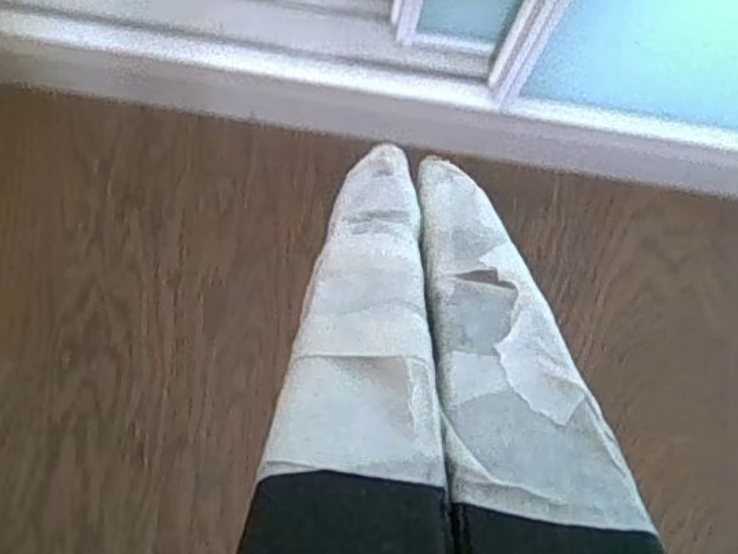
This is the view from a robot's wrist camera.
1. Camera distance of the point at (699, 115), in inches?
24.7 inches
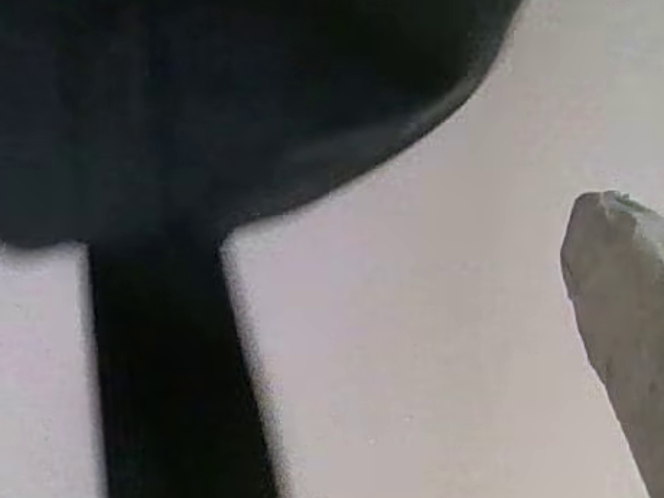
2. Camera distance of the point at (58, 403), in inches?
9.7 inches
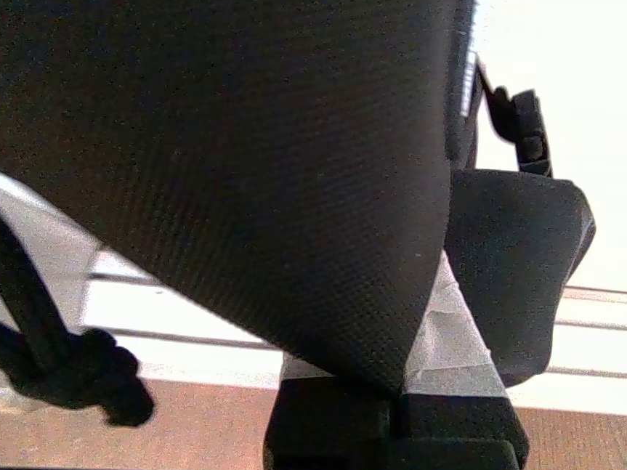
3. Camera distance of the point at (259, 376), in inches?
14.3 inches
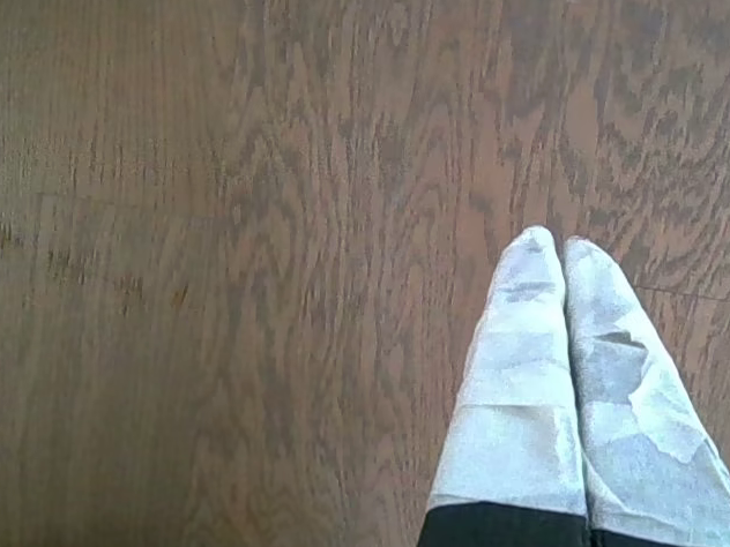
4. Camera distance of the point at (166, 137), in inches?
21.2 inches
